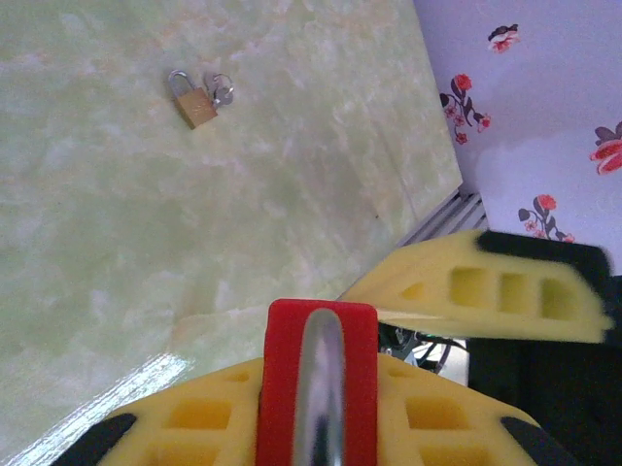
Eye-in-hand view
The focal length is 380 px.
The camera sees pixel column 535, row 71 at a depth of 57.5 centimeters.
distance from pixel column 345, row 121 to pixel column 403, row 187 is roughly 13.2 centimeters
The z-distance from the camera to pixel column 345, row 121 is 43.0 centimeters.
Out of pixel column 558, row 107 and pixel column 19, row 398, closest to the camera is pixel column 19, row 398.
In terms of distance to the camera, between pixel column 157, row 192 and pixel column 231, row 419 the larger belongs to pixel column 157, row 192.
